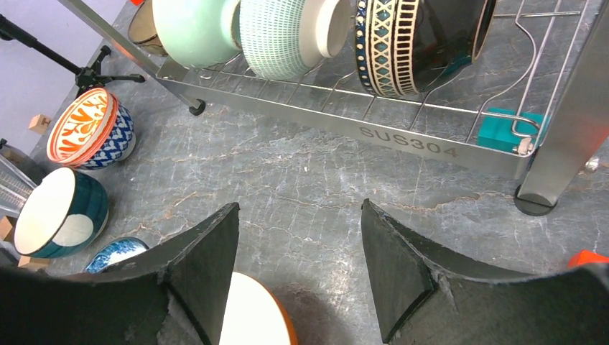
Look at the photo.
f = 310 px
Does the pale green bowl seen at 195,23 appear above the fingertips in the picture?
Yes.
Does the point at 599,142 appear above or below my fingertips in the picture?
The point at 599,142 appears above the fingertips in the picture.
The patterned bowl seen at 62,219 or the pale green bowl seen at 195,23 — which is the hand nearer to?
Considering the patterned bowl seen at 62,219 and the pale green bowl seen at 195,23, the one nearest the gripper tips turns out to be the pale green bowl.
